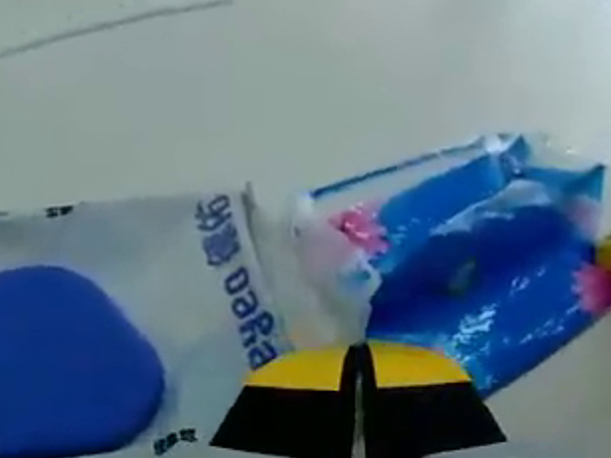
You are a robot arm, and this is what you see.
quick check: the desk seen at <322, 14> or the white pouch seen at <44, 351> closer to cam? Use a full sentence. The nearer to the camera, of the desk seen at <322, 14> and the white pouch seen at <44, 351>, is the white pouch.
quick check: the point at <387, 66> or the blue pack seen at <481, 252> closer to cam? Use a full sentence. The nearer to the camera, of the point at <387, 66> and the blue pack seen at <481, 252>, is the blue pack seen at <481, 252>.
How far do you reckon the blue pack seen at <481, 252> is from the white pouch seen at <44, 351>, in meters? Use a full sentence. The segment joining the blue pack seen at <481, 252> and the white pouch seen at <44, 351> has a length of 0.165 m.
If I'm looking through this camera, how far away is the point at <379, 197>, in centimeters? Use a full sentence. The range from the camera to the point at <379, 197> is 18.5 cm.
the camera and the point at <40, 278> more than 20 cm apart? Nope
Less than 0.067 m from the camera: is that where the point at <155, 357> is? Nope
